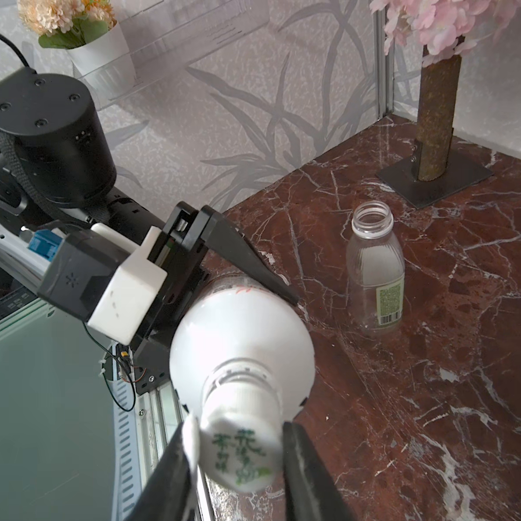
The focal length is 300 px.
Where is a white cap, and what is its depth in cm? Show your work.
Pixel: (240, 418)
Edges: (200, 435), (282, 435)
Apparent size = 282 - 200 = 82 px
Physical size: about 2.3 cm
Depth = focal length * physical size / apparent size = 300 * 2.3 / 82 = 8.4 cm
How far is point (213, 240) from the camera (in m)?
0.193
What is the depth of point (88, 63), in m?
0.474
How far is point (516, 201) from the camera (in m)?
0.484
